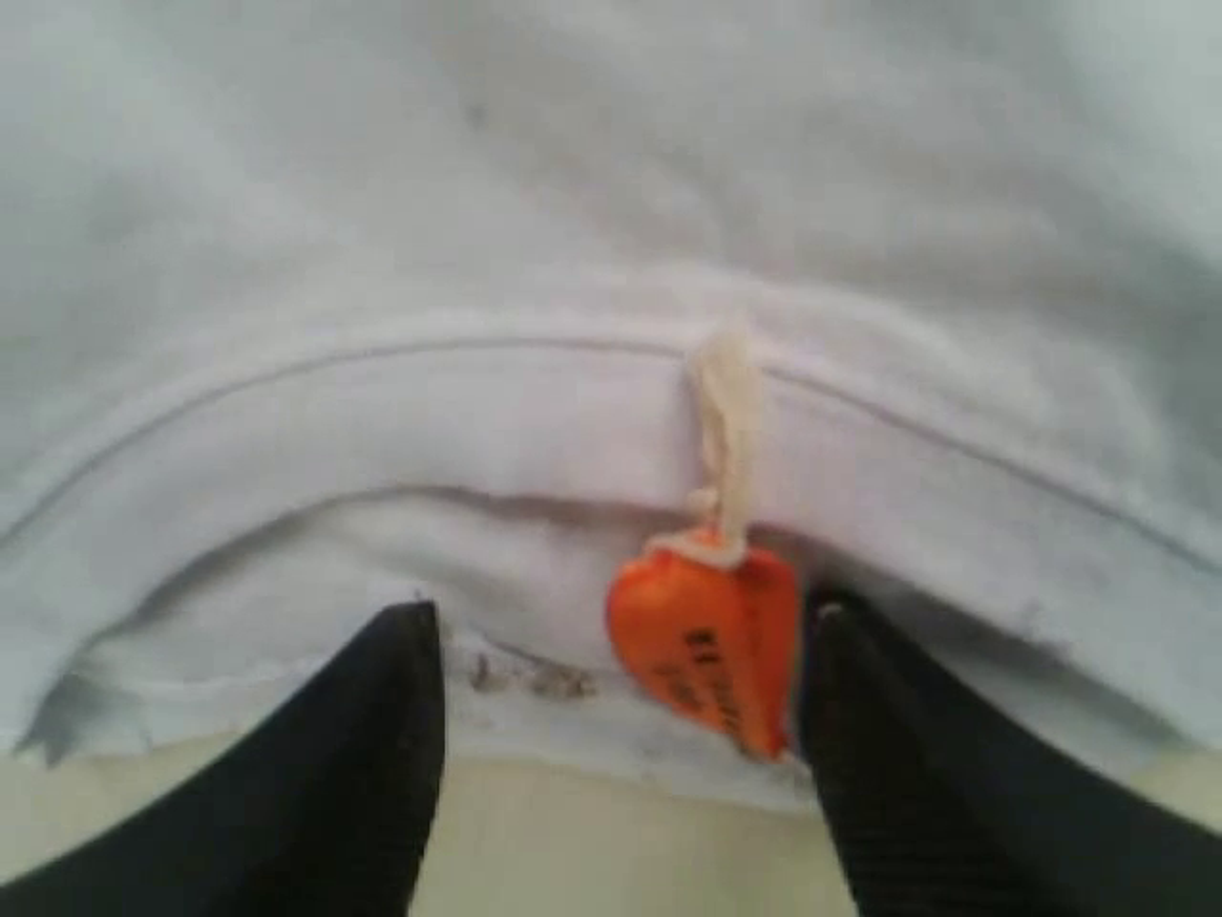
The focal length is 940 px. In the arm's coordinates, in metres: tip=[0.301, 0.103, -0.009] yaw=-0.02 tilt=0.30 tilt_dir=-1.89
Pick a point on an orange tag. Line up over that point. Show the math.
Orange tag: at (707, 640)
Going straight down, the gripper lands at: (625, 618)
Gap right in the image: about 0.011 m
Gap up in the image: about 0.007 m (as if seen from straight overhead; perspective puts the point's pixel below the landing spot)
Image right, in the arm's axes = (cos(yaw), sin(yaw)) = (cos(-0.02), sin(-0.02)) = (1.000, -0.020)
Image up, in the arm's axes = (-sin(yaw), cos(yaw)) = (0.020, 1.000)
Move = gap right * image right + gap up * image up = 0.011 * (1.000, -0.020) + 0.007 * (0.020, 1.000) = (0.011, 0.007) m
New position = tip + move = (0.301, 0.103) + (0.011, 0.007) = (0.312, 0.110) m
Length of the move = sqrt(0.011^2 + 0.007^2) = 0.013 m
Lined up before moving (within 0.02 m)? 0.013 < 0.02, so yes
